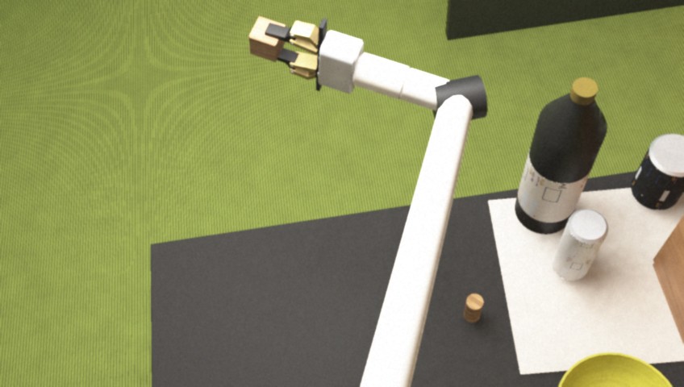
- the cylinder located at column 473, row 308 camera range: 1058 millimetres
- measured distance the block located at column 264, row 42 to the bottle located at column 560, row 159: 411 millimetres
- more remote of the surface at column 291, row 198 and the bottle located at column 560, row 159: the surface at column 291, row 198
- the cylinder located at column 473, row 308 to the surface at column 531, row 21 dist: 1620 millimetres
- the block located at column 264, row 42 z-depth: 964 millimetres
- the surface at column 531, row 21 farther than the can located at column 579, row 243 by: 1427 millimetres
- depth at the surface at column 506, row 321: 1101 millimetres
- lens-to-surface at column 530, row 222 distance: 1147 millimetres
